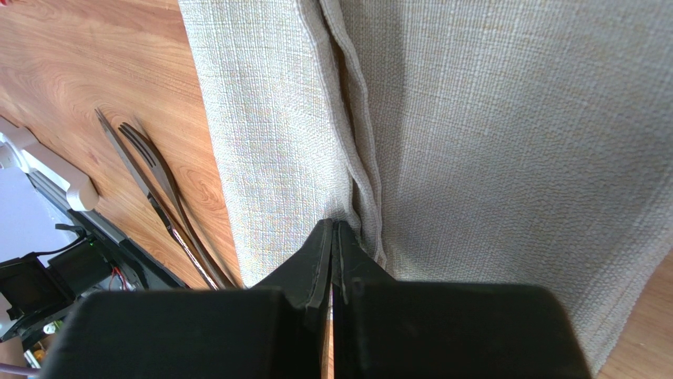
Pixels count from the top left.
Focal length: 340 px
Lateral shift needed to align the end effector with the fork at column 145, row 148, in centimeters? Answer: left: 12.9 centimeters
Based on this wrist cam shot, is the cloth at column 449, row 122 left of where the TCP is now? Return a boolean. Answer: false
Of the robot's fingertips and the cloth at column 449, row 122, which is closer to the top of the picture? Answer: the cloth at column 449, row 122
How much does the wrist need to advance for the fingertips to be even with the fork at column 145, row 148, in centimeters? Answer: 8.8 centimeters
